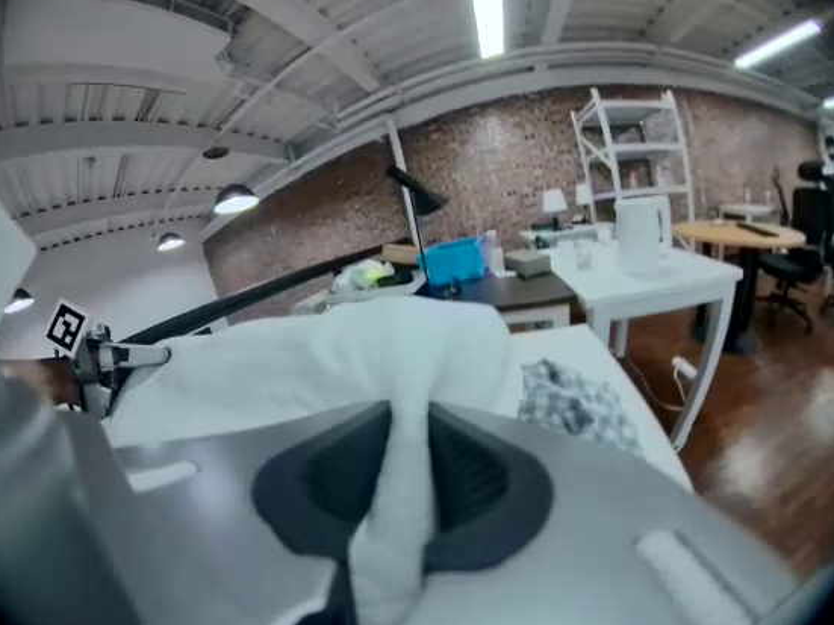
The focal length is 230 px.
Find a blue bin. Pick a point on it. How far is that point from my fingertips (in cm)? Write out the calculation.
Where the fingertips would meet: pixel (392, 398), depth ≈ 10.7 cm
Blue bin: pixel (456, 261), depth ≈ 100.5 cm
Ahead = object depth - fingertip depth = 100.5 - 10.7 = 89.8 cm
Right of the fingertips ≈ 23.0 cm
Down from the fingertips ≈ -19.0 cm
Straight-line distance = √(ahead² + right² + down²) = √(89.8² + 23.0² + (-19.0)²) = 94.6 cm
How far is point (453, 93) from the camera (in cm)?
222.8
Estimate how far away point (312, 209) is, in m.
3.428
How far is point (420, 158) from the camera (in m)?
2.653
